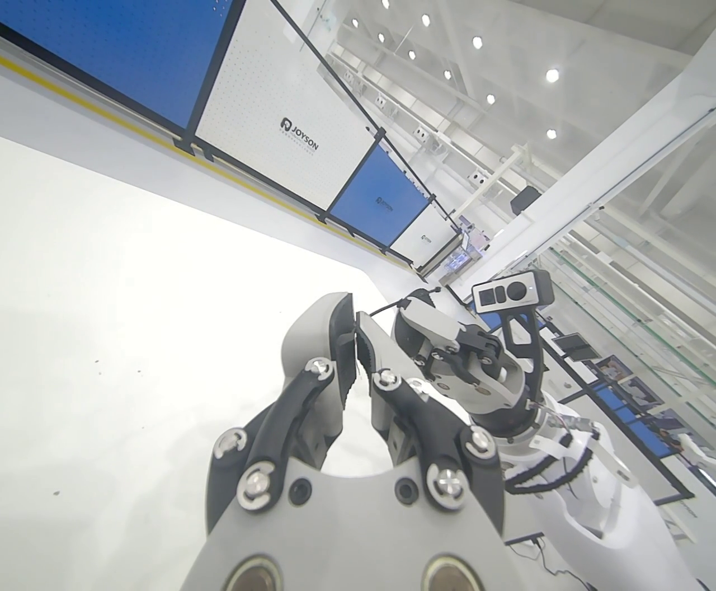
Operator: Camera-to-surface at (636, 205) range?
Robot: 3.0m.
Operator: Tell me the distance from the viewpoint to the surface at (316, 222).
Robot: 2.7m.
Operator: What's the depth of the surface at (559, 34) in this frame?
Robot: 2.5m.
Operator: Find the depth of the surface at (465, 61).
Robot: 3.6m.
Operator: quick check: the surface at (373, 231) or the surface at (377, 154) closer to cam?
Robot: The surface at (377, 154).
